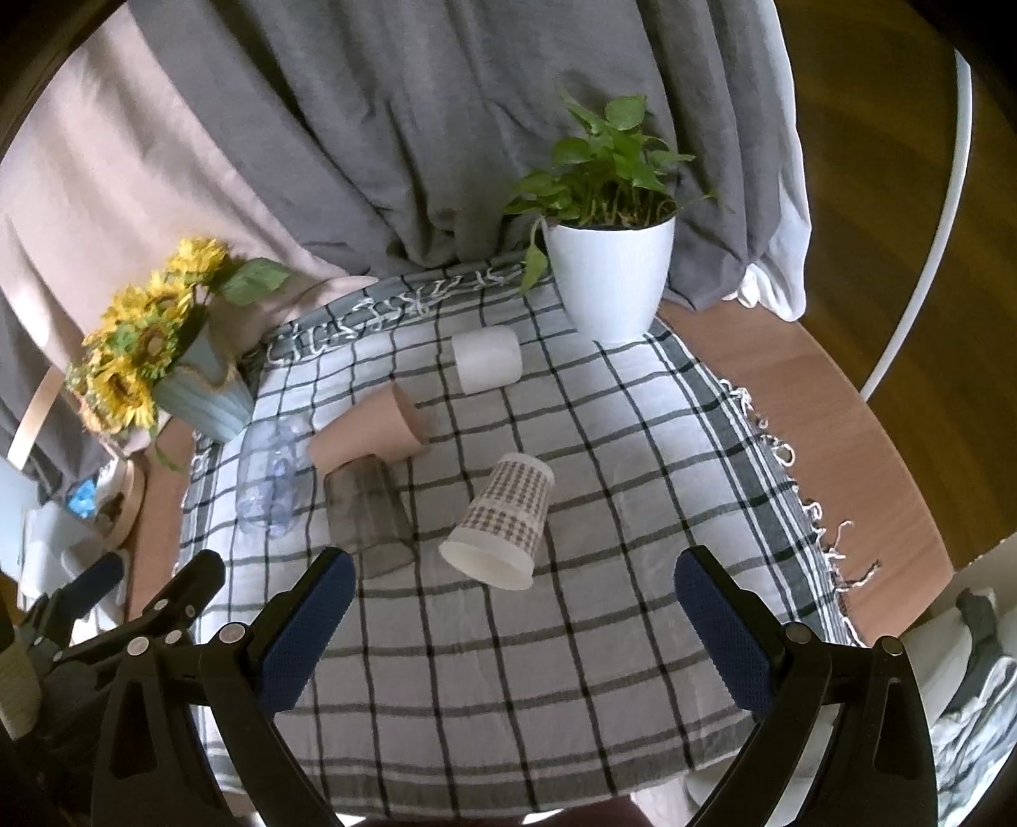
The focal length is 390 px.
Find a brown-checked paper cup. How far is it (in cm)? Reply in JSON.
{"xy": [492, 544], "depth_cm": 26.1}
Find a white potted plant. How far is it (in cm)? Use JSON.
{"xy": [605, 205], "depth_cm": 34.2}
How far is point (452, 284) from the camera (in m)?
0.527
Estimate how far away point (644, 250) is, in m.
0.329
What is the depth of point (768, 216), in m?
0.339
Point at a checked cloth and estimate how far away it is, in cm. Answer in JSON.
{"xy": [453, 696], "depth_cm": 25.9}
